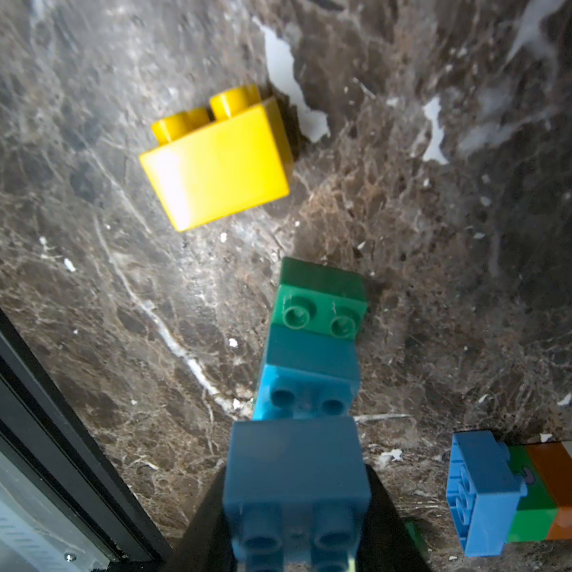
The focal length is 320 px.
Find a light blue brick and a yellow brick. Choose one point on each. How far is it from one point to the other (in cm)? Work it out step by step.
Light blue brick: pixel (307, 377), depth ≈ 10.1 cm
Yellow brick: pixel (218, 158), depth ≈ 7.5 cm
Gap in the image plane ≈ 5.8 cm
Depth gap = 10.1 − 7.5 = 2.6 cm
Distance = √(gap in the image plane² + depth gap²) = √(5.8² + 2.6²) = 6.4 cm
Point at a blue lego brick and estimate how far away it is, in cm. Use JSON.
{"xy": [294, 461], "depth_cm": 7.4}
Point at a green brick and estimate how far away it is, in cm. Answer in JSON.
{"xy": [318, 301], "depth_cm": 10.8}
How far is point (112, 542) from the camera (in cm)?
26.9
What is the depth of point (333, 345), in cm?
11.0
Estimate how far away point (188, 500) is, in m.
0.223
